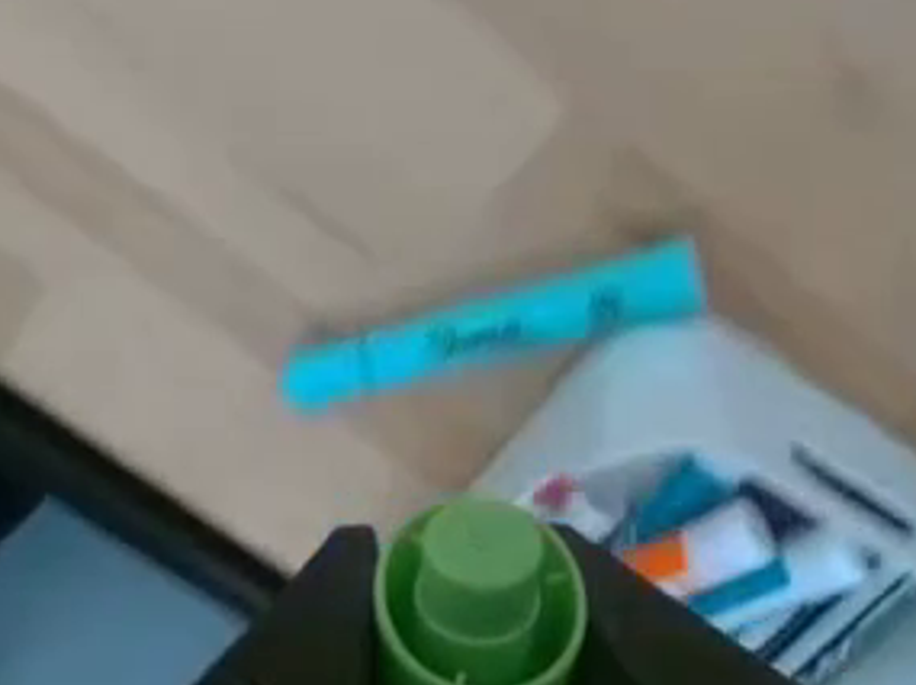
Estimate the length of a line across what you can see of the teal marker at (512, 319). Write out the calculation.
Real size ≈ 12.1 cm
Edges: (281, 378), (702, 272)
Size in the image = √((702 − 281)² + (378 − 272)²) = 434 px
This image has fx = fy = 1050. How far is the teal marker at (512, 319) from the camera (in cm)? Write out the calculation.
Distance from the camera = focal length × real size ÷ size in the image = 1050 × 12.1 ÷ 434 = 29.3 cm
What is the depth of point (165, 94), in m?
0.28
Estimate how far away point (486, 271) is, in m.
0.28
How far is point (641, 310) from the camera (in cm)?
26.4
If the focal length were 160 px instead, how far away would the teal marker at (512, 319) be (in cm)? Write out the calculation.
Distance from the camera = focal length × real size ÷ size in the image = 160 × 12.1 ÷ 434 = 4.5 cm
